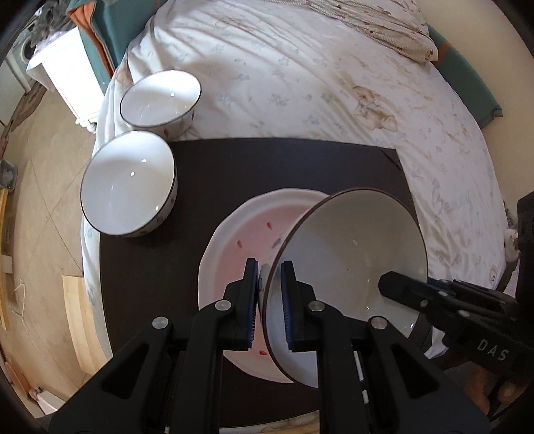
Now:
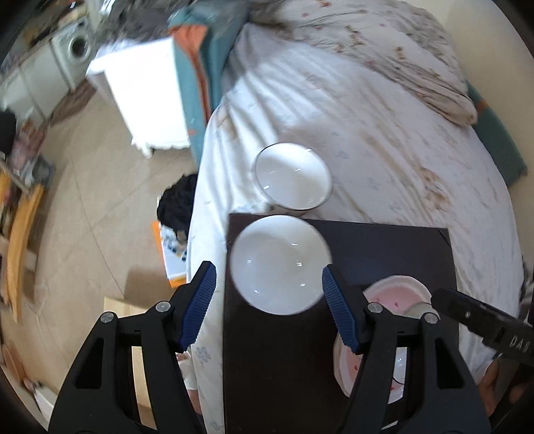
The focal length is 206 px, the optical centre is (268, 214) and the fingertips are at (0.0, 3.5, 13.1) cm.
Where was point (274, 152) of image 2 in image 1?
[147, 83]
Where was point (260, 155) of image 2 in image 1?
[131, 89]
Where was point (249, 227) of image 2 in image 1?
[100, 154]
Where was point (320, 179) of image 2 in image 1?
[192, 95]
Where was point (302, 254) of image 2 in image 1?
[152, 167]
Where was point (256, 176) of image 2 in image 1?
[123, 107]
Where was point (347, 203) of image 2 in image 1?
[238, 119]
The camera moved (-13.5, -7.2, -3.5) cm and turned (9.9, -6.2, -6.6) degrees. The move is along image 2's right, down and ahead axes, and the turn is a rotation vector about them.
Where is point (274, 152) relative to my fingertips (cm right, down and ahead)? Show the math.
In image 1: (147, 83)
Lens distortion: too large to triangulate
Estimated depth ≈ 29.4 cm
Right of the camera ≈ 0.9 cm
Down from the camera ≈ -9.2 cm
From the fingertips = (right, down, depth) - fingertips = (0.9, -9.2, 29.4) - (0.0, 3.5, 13.1) = (0.9, -12.7, 16.3) cm
Between the fingers? no
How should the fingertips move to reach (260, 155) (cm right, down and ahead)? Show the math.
In image 1: (131, 89)
Lens distortion: too large to triangulate
Estimated depth ≈ 28.0 cm
Right of the camera ≈ -1.1 cm
Down from the camera ≈ -8.3 cm
From the fingertips = (right, down, depth) - fingertips = (-1.1, -8.3, 28.0) - (0.0, 3.5, 13.1) = (-1.1, -11.8, 14.9) cm
Between the fingers? no
